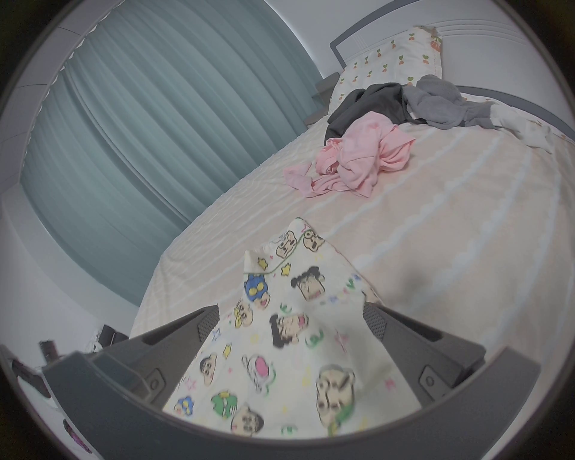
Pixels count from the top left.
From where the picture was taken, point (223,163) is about 111.4 centimetres away.
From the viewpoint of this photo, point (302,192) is 35.4 centimetres away.
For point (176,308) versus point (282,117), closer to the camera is point (176,308).
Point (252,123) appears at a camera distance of 103.3 centimetres.
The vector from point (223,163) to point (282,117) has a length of 60.3 centimetres.
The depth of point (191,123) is 88.7 centimetres.
